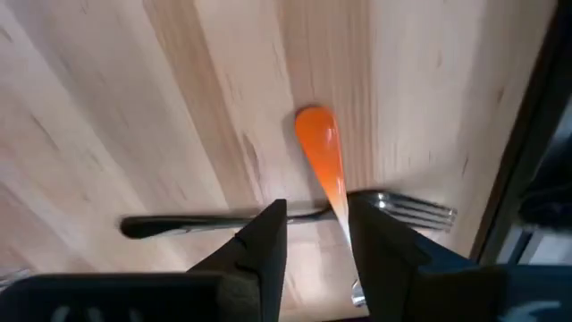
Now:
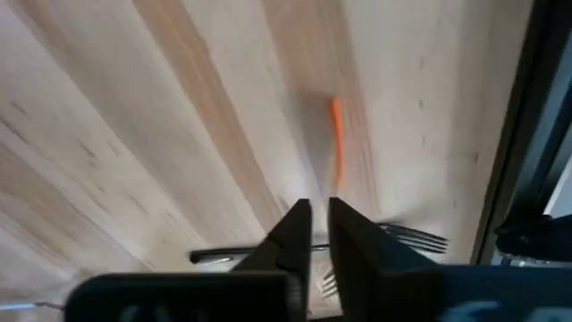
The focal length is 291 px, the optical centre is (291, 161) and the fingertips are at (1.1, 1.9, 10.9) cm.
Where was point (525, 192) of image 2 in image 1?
[563, 147]
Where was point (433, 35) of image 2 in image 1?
out of view
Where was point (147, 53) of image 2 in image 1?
out of view
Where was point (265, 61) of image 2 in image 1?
out of view
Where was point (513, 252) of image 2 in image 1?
[540, 222]
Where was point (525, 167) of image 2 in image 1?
[566, 114]
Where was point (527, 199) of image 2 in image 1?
[564, 157]
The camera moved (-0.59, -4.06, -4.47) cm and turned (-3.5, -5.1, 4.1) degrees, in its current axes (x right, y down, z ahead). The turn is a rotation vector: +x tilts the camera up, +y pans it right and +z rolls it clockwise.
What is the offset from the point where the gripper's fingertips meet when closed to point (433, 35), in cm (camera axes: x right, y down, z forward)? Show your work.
Same point in image 1: out of view, so can't triangulate
Depth ≈ 11.9 cm
Right of the camera = (x − centre x) × depth / focal length = (433 − 291) × 11.9 / 291 = 5.8 cm
Down from the camera = (y − centre y) × depth / focal length = (35 − 161) × 11.9 / 291 = -5.2 cm
From the fingertips = (right, down, depth) − fingertips = (5.8, -5.2, 11.9) − (1.1, 1.9, 10.9) = (4.7, -7.1, 1.0) cm
If I closed now, would that point be between the fingertips? no
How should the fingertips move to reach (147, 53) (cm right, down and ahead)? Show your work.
Same point in image 1: out of view, so can't triangulate
Depth ≈ 12.2 cm
Right of the camera = (x − centre x) × depth / focal length = (147 − 291) × 12.2 / 291 = -6.0 cm
Down from the camera = (y − centre y) × depth / focal length = (53 − 161) × 12.2 / 291 = -4.5 cm
From the fingertips = (right, down, depth) − fingertips = (-6.0, -4.5, 12.2) − (1.1, 1.9, 10.9) = (-7.1, -6.4, 1.3) cm
If I closed now, would that point be between the fingertips? no
